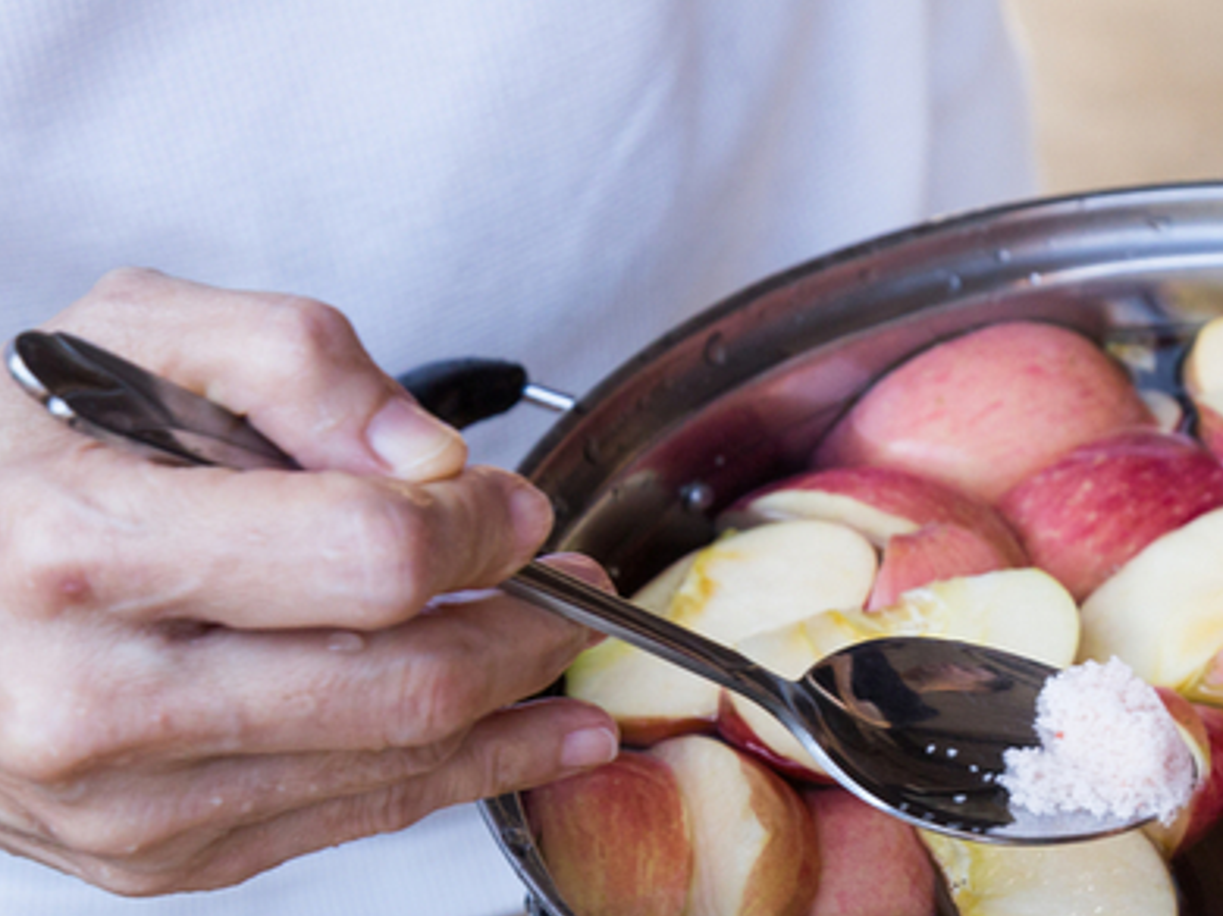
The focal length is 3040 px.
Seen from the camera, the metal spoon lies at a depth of 50 cm.
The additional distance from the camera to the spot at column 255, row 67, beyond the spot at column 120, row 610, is 14 cm.
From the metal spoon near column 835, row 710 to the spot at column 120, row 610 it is 12 cm.
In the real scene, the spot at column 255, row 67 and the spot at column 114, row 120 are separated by 3 cm, point to point.
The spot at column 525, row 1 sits 58 cm from the camera.
